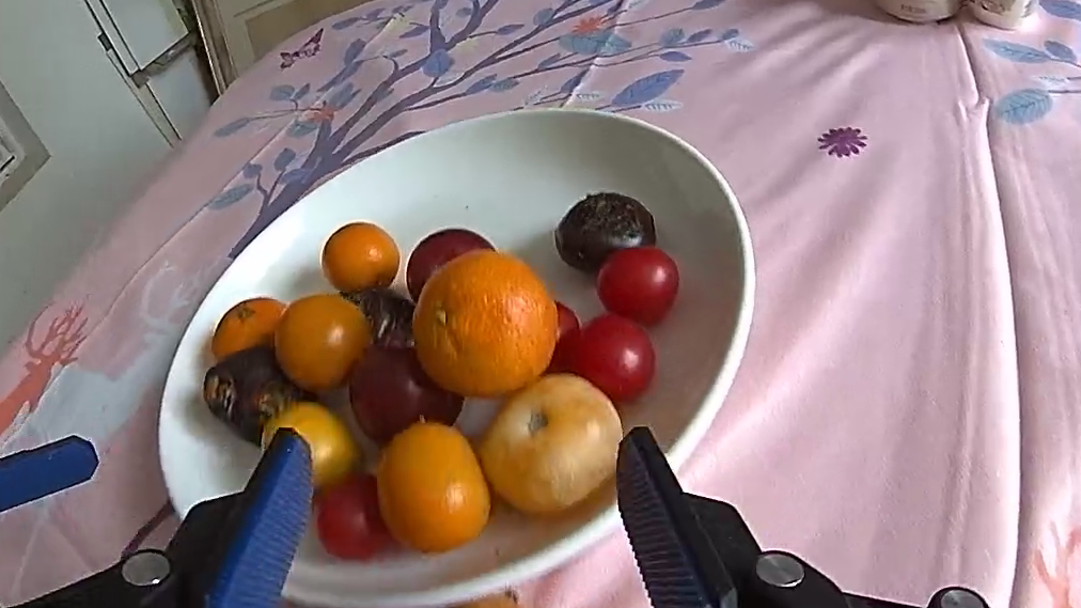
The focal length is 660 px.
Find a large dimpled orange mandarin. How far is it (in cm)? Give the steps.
Location: (483, 315)
Endpoints: (413, 324), (558, 324)
Apparent size = 558 - 413 = 145 px
Real size: about 4.5 cm
Distance = focal length * real size / apparent size = 660 * 4.5 / 145 = 20.5 cm
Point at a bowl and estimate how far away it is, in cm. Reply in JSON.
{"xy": [501, 176], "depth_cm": 33.7}
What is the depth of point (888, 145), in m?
0.269
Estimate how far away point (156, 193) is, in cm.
53.3
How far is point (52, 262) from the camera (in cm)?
120.7
